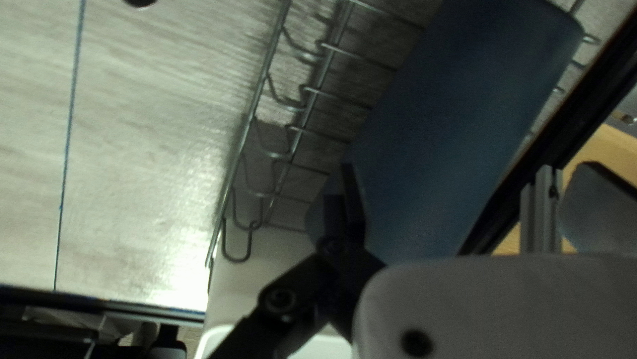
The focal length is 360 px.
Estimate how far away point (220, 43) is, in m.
0.21
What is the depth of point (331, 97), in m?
0.23
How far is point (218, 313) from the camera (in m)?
0.20
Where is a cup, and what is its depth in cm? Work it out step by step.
Location: (444, 126)
Opposite edges: (389, 86), (512, 159)
Apparent span = sqrt((512 - 389)^2 + (159 - 86)^2) = 143 px
Real span ≈ 7.5 cm
Distance from the camera = focal length * real span / apparent span = 360 * 7.5 / 143 = 18.9 cm
